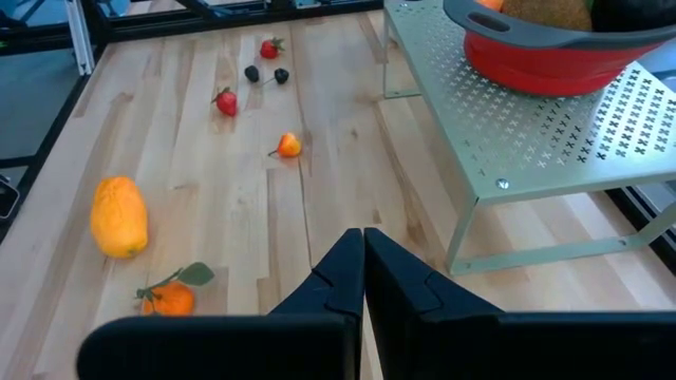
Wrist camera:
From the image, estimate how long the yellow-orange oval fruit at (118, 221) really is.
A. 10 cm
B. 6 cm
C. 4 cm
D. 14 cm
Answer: A
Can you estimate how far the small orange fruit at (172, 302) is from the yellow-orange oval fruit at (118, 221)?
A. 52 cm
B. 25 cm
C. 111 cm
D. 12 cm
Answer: D
